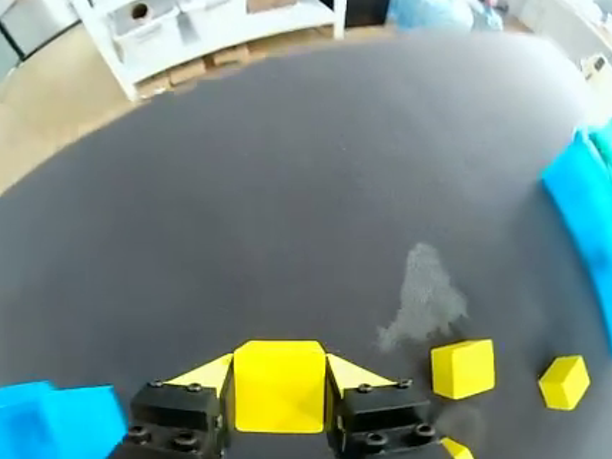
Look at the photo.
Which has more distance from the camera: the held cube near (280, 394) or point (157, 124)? Looks like point (157, 124).
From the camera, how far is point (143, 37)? About 93.0 centimetres from the camera.
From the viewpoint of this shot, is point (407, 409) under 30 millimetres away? nope
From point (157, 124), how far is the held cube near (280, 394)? 23.3 centimetres or so.
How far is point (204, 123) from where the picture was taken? Approximately 22.7 centimetres.
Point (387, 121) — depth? The depth is 23.4 centimetres.
